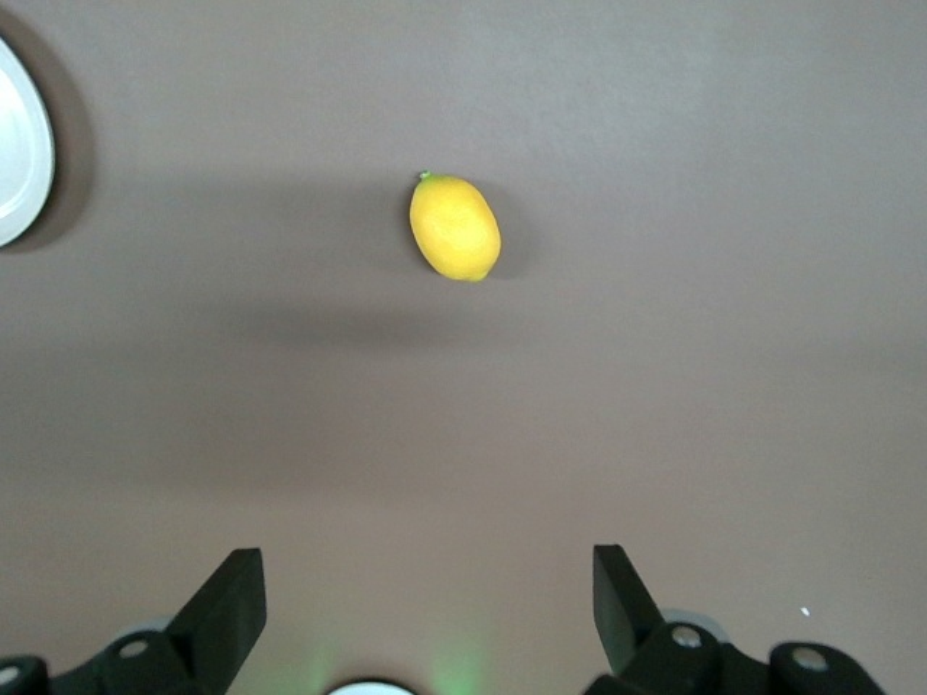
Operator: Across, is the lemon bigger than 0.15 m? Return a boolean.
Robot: False
